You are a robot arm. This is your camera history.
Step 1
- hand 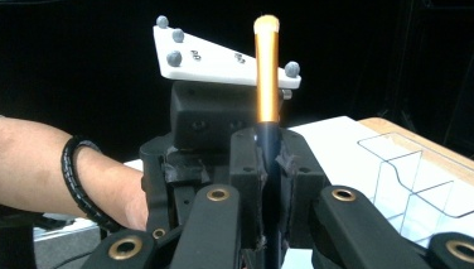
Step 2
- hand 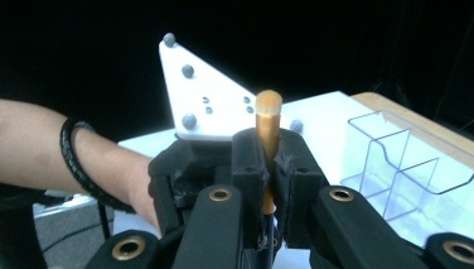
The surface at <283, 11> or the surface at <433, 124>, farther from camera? surface at <283, 11>
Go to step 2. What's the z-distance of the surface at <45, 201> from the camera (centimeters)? 137.5
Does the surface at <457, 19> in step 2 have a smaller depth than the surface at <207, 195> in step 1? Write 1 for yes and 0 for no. 0
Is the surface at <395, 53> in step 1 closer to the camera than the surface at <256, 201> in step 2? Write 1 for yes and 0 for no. 0
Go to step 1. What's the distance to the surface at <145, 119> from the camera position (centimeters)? 116.7
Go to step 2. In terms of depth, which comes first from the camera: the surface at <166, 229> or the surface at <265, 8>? surface at <166, 229>
